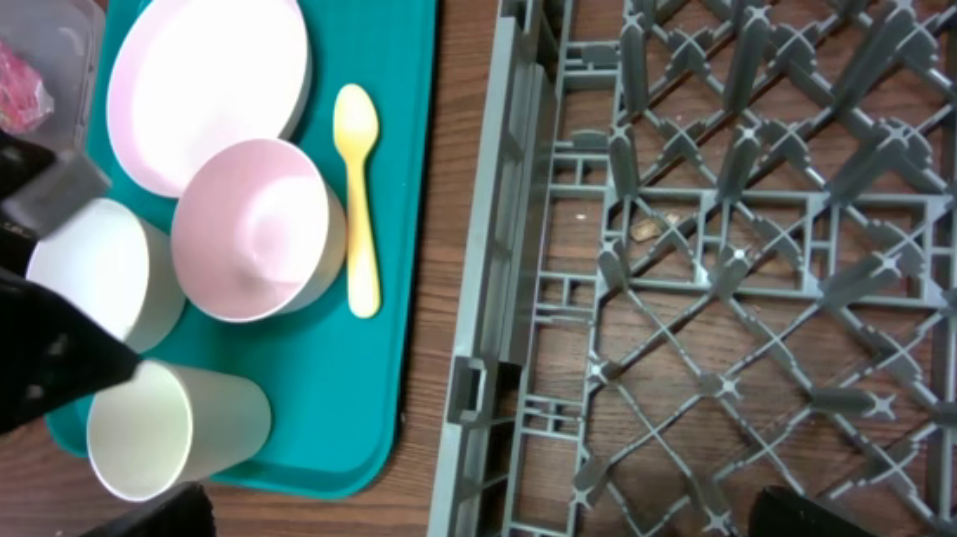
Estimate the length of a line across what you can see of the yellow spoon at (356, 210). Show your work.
Physical span ≈ 15.8 cm
Endpoints: (355, 83), (358, 317)
Span in the image = √((358 - 355)² + (317 - 83)²) = 234 px
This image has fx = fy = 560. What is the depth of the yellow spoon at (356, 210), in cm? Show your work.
Distance from the camera = focal length × physical span / span in the image = 560 × 15.8 / 234 = 37.8 cm
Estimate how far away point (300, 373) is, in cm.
38.3
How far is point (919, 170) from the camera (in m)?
0.274
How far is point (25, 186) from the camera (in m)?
0.235
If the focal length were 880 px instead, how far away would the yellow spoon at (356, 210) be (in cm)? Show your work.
Distance from the camera = focal length × physical span / span in the image = 880 × 15.8 / 234 = 59.4 cm
